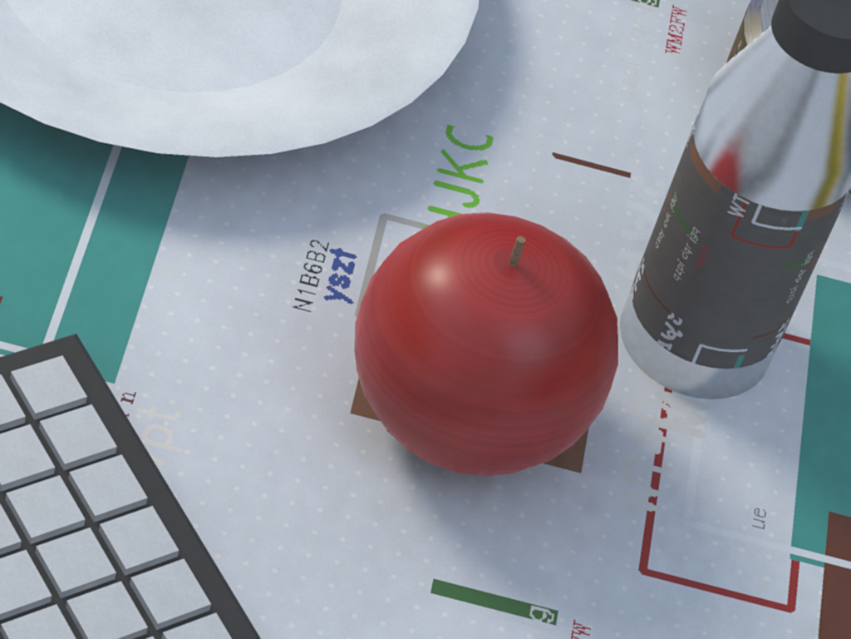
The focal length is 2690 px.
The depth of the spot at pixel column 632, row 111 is 903 mm.
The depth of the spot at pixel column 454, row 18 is 886 mm.
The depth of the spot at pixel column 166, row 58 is 870 mm.
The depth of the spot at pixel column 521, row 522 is 782 mm.
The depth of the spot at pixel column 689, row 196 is 779 mm.
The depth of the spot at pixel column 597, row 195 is 874 mm.
